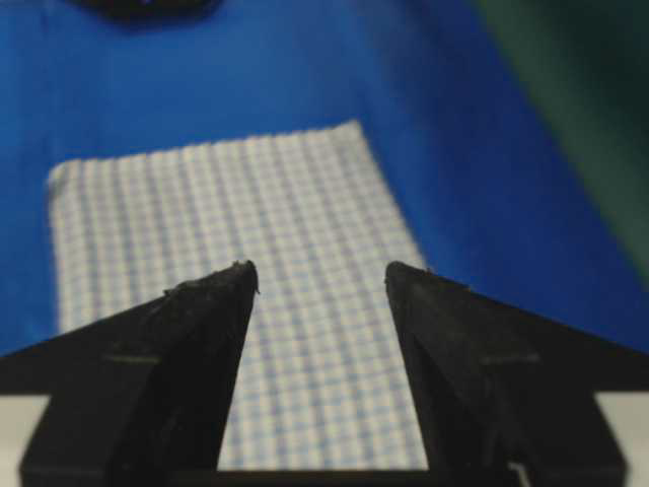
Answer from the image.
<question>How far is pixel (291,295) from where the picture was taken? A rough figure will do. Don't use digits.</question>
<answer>Nineteen inches</answer>
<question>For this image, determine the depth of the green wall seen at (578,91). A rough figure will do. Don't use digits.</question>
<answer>Twenty-three inches</answer>
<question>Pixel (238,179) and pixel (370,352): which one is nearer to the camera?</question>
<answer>Pixel (370,352)</answer>
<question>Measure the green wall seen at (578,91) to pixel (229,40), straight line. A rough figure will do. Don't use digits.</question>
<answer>Thirteen inches</answer>
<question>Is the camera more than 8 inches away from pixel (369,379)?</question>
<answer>Yes</answer>
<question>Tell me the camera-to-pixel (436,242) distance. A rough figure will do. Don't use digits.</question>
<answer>Twenty inches</answer>
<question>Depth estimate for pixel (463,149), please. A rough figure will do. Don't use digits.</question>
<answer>Twenty-three inches</answer>
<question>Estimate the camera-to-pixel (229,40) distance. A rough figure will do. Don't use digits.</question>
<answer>Twenty-six inches</answer>
